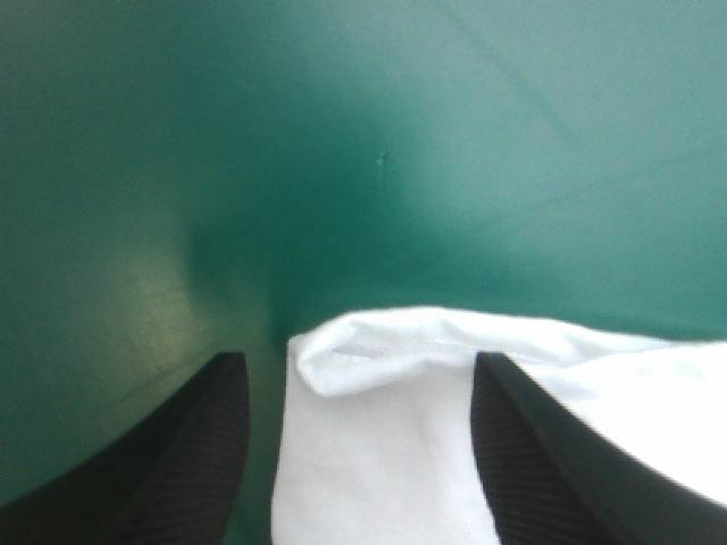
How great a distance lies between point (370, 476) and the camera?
0.154m

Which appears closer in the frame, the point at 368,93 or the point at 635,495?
the point at 635,495

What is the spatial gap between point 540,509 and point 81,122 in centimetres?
12.8

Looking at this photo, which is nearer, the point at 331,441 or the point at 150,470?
the point at 150,470

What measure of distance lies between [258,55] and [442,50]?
0.043m

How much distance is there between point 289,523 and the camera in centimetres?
15.7

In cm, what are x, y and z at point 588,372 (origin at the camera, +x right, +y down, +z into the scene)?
(5.8, 3.3, 14.4)

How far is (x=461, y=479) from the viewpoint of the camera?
153 millimetres

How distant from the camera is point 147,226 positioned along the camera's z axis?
14.2cm

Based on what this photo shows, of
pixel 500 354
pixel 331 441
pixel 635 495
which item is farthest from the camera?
pixel 331 441

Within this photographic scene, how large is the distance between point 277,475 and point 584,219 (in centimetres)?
10.5

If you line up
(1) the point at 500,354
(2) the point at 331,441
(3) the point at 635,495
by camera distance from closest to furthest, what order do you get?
1. (3) the point at 635,495
2. (1) the point at 500,354
3. (2) the point at 331,441

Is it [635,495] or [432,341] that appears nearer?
[635,495]

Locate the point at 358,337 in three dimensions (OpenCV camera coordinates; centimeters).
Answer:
(0.0, 2.4, 14.5)

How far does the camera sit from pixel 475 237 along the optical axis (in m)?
0.141

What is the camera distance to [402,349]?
146 millimetres

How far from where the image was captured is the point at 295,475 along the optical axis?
0.154 m

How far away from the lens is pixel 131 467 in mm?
75

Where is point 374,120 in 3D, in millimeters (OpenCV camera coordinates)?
(4, -30, 136)

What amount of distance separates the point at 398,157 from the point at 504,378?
0.060 m

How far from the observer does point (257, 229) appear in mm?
141

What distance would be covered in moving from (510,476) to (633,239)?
0.241 feet
